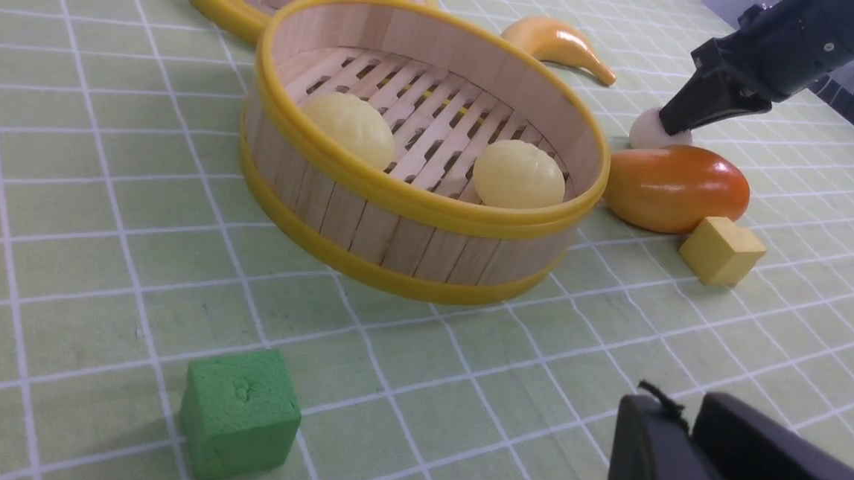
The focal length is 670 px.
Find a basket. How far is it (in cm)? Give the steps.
Position in the image: (400, 225)
Opposite edges: (253, 81), (576, 223)
Size in pixels = sqrt((576 - 253)^2 + (223 - 81)^2) = 353 px
True size: about 18.8 cm
Depth = focal length * true size / size in pixels = 670 * 18.8 / 353 = 35.7 cm
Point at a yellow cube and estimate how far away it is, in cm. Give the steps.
Position in the image: (721, 251)
Opposite edges: (697, 227), (745, 275)
Size in pixels = sqrt((745 - 697)^2 + (275 - 227)^2) = 68 px
True size: about 4.8 cm
Depth = focal length * true size / size in pixels = 670 * 4.8 / 68 = 47.3 cm
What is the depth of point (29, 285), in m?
0.29
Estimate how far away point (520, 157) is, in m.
0.38
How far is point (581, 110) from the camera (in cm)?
44.1
